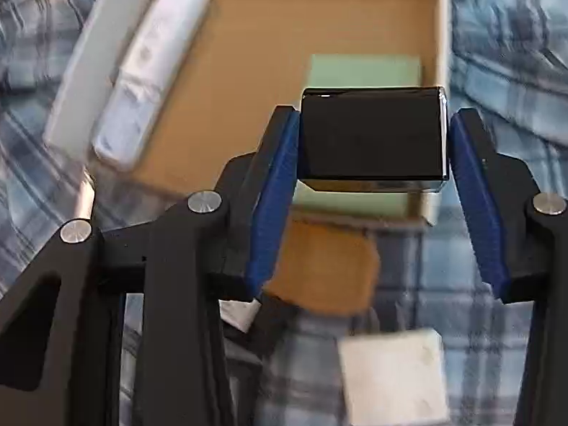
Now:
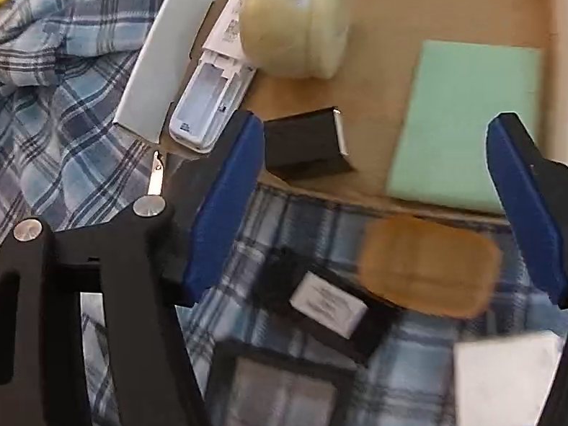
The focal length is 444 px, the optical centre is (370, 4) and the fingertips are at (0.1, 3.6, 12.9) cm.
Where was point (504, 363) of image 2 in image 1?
[389, 359]
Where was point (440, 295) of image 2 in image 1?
[329, 294]
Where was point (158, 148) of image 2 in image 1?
[87, 166]
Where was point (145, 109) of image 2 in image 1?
[73, 131]
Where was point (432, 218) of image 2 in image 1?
[319, 222]
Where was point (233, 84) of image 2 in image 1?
[146, 105]
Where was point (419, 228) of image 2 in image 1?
[308, 231]
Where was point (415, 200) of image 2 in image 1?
[307, 204]
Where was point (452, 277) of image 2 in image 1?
[338, 278]
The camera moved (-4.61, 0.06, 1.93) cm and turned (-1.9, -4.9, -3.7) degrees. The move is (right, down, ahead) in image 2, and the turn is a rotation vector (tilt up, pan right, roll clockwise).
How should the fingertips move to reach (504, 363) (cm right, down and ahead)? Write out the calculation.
Same point in image 1: (389, 359)
Lens distortion: too large to triangulate
Depth ~ 13.7 cm
Right of the camera ~ 5.8 cm
Down from the camera ~ 15.3 cm
Offset = (right, down, depth) - fingertips = (5.8, 15.3, 13.7) - (0.1, 3.6, 12.9) = (5.7, 11.7, 0.8) cm
Between the fingers? no
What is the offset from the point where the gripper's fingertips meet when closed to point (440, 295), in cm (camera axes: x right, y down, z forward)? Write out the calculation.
Same point in image 1: (329, 294)
Lens distortion: too large to triangulate
Depth ~ 16.7 cm
Right of the camera ~ 3.2 cm
Down from the camera ~ 13.1 cm
Offset = (right, down, depth) - fingertips = (3.2, 13.1, 16.7) - (0.1, 3.6, 12.9) = (3.1, 9.5, 3.8) cm
Between the fingers? no
